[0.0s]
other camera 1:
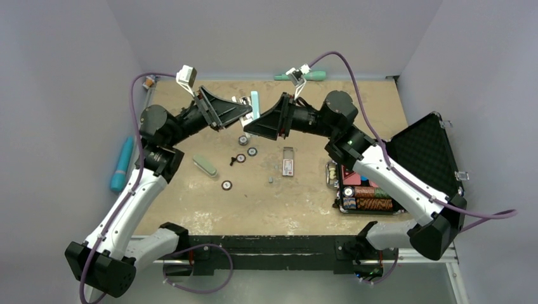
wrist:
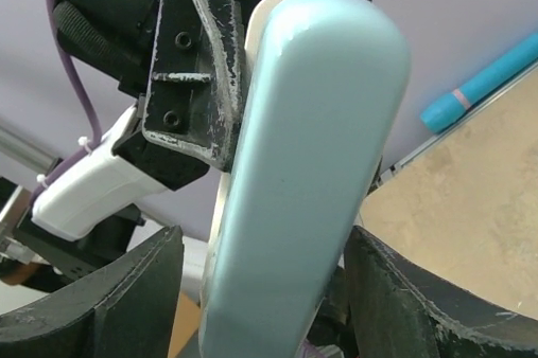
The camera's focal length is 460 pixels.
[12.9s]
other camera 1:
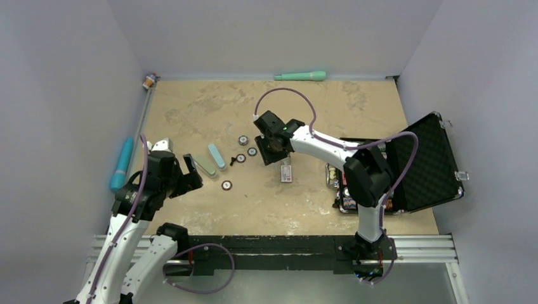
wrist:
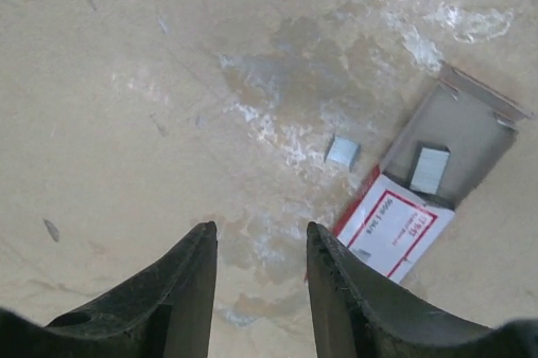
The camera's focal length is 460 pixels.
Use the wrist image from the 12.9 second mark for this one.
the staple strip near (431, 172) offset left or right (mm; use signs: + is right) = +73
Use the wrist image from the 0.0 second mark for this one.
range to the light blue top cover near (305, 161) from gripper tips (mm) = 64
